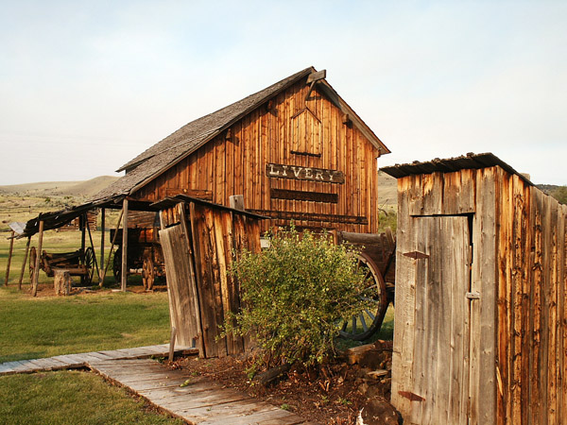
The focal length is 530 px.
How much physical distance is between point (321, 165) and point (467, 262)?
608 inches

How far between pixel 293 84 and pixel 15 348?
1323 centimetres

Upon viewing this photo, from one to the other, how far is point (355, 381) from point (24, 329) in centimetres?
917

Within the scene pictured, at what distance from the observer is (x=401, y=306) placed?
18.1ft

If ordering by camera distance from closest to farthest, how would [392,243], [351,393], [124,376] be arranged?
[351,393] < [124,376] < [392,243]

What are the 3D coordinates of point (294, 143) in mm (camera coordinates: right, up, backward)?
(404, 2581, -19781)

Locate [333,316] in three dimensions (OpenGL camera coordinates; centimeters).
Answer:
(62, -131, -667)

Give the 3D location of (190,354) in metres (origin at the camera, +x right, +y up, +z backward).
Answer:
(-1.52, -2.33, -8.71)

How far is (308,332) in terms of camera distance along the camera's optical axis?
6.40 m

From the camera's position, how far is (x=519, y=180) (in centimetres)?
505

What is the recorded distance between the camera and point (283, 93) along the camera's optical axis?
64.2 ft

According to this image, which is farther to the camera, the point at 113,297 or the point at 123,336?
the point at 113,297

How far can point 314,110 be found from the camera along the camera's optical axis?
66.2 ft

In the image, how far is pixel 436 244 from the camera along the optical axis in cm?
523

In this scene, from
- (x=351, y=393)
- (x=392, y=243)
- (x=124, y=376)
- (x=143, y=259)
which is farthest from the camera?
(x=143, y=259)

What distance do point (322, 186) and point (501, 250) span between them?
50.0 ft

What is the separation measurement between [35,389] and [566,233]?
657 centimetres

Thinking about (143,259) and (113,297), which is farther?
(143,259)

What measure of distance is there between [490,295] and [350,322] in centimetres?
805

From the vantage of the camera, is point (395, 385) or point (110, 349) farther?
point (110, 349)

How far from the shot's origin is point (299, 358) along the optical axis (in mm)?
6723

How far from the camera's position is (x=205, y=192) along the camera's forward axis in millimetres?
18172

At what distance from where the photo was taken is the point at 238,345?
8.45 meters
